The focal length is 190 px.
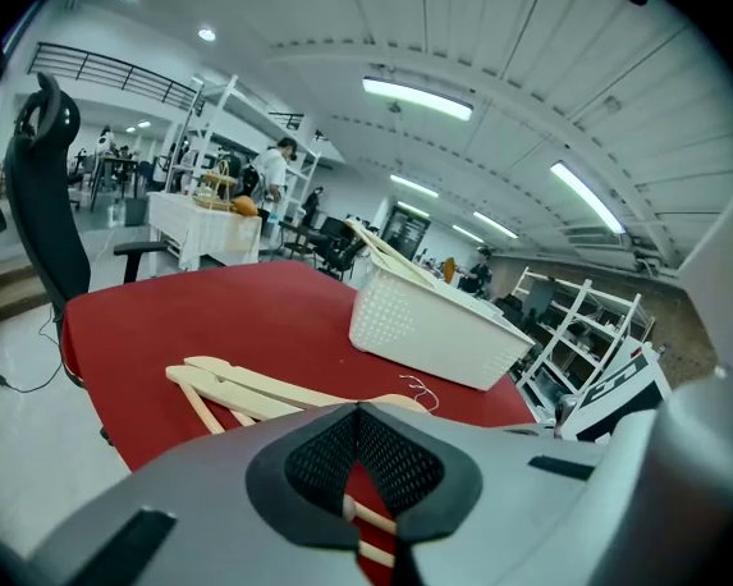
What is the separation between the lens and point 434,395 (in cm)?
28.1

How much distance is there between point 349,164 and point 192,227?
5.320 meters

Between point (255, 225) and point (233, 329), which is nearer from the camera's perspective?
point (233, 329)

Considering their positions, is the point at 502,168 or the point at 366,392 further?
the point at 502,168

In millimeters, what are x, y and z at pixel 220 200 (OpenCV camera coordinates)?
(-1033, -684, 1125)

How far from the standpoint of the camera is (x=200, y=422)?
0.109 m

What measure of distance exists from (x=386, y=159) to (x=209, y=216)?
468.2 cm

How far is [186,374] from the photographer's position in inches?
4.93

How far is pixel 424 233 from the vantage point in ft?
16.753

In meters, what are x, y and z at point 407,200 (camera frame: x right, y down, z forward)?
(1.136, -2.570, 5.092)

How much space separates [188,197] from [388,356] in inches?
69.62

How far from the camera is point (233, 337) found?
0.221m

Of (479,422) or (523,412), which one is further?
(523,412)

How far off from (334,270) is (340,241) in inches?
21.01

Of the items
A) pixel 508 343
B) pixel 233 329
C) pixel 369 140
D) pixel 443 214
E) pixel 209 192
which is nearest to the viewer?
pixel 233 329

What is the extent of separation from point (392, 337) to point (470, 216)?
5.685 m

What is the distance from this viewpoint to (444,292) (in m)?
0.524

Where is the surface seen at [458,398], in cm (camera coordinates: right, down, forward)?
(16.5, 18.4, 29.9)

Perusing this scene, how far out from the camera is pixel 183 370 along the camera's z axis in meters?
0.127

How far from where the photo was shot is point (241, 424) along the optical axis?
12.6 centimetres

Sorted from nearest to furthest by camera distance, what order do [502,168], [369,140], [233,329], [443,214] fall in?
[233,329] → [502,168] → [369,140] → [443,214]

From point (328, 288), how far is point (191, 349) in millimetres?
388

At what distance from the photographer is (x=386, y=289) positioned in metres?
0.274
